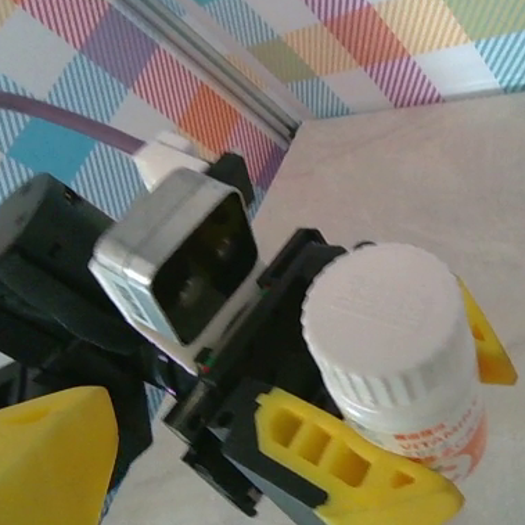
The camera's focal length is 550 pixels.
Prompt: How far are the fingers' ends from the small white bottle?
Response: about 3.9 centimeters

